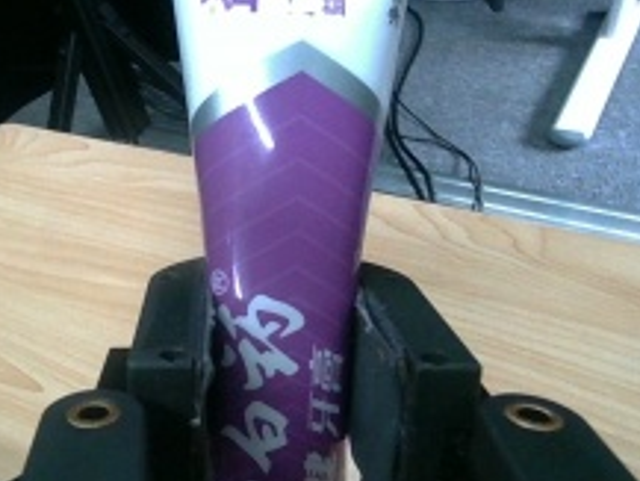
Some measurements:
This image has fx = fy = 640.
**Question:** What's the distance to the surface at (555,175) from the camera position? No need to be exact. Tell me briefly.
**Answer:** 50 inches.

**Question:** What's the distance to the surface at (104,473) from the camera position? No need to be exact. Tell me briefly.
**Answer:** 2 inches.

**Question:** What's the distance to the surface at (561,28) from the camera position? No need to be exact. Tell me briefly.
**Answer:** 64 inches.

**Question:** What's the distance to the surface at (249,243) from the camera position? No need to be exact. Tell me briefly.
**Answer:** 3 inches.

**Question:** What's the distance to the surface at (193,346) from the camera position? No need to be exact. Tell me briefly.
**Answer:** 3 inches.

**Question:** What's the distance to the surface at (122,299) from the camera position? No need to be exact. Tell me briefly.
**Answer:** 14 inches.

**Question:** distance between the surface at (249,243) and the surface at (561,28)? No need to be exact. Tell me briefly.
**Answer:** Looks like 67 inches.

**Question:** Estimate the camera's range to the surface at (591,110). No need to be exact. Answer in a sentence.
**Answer:** I'd estimate 53 inches.

